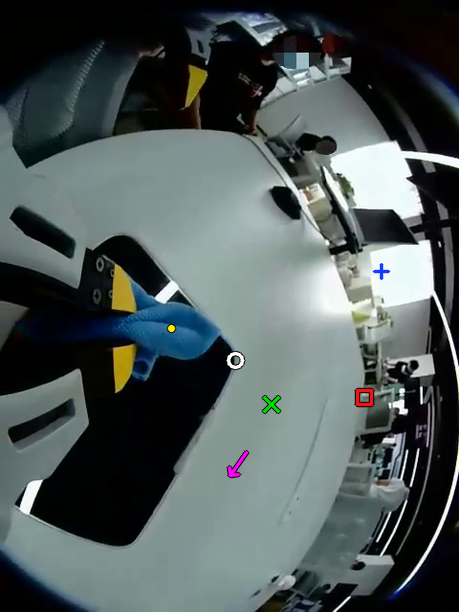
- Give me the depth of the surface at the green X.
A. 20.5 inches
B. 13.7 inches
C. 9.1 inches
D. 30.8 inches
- C. 9.1 inches
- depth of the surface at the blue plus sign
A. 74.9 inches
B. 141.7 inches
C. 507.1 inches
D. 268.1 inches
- B. 141.7 inches
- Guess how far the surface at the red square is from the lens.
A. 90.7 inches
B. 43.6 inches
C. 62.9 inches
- C. 62.9 inches
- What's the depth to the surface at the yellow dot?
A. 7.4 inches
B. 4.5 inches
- B. 4.5 inches
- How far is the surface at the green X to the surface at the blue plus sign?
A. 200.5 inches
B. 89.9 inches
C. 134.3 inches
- A. 200.5 inches
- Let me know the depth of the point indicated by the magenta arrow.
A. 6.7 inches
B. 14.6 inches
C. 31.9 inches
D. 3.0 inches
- A. 6.7 inches
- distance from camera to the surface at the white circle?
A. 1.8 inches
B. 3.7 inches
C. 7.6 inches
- C. 7.6 inches
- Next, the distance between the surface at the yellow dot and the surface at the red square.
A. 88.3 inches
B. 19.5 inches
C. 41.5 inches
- A. 88.3 inches
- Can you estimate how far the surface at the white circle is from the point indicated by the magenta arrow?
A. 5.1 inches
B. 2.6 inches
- A. 5.1 inches
